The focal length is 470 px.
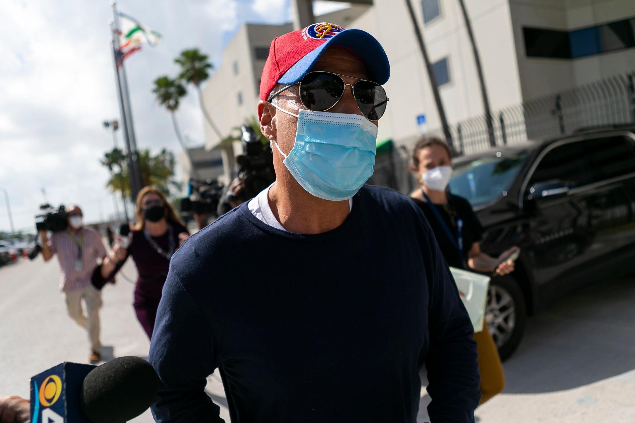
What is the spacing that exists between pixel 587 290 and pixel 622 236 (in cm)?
70

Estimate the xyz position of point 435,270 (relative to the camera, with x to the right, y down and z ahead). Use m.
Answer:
(0.40, 0.20, 1.58)

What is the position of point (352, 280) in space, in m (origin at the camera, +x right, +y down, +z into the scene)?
(0.10, 0.20, 1.37)

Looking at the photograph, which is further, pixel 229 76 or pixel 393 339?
pixel 229 76

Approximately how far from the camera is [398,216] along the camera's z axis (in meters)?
1.56

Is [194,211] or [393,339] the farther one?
[194,211]

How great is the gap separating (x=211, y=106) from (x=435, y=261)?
5046cm

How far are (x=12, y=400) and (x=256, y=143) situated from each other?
2488 mm

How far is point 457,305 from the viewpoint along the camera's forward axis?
5.46 ft

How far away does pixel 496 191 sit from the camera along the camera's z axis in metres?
4.57

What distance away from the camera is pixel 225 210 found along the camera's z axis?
359 cm

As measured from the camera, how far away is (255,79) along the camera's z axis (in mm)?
37426

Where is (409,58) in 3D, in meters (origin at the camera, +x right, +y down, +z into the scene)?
(4.22, -7.06, 21.76)

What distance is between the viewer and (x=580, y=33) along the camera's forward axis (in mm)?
18841

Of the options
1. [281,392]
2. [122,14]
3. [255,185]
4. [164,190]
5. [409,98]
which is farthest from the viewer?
[164,190]

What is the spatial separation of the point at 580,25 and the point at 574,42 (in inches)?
26.4

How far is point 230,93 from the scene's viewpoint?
4232cm

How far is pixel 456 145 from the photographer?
15.6 meters

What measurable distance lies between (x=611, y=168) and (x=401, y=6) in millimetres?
18336

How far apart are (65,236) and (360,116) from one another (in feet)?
19.7

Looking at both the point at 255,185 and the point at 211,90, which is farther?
the point at 211,90

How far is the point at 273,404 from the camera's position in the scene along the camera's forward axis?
134 centimetres

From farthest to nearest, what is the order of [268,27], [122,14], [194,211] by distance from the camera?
[268,27] → [122,14] → [194,211]
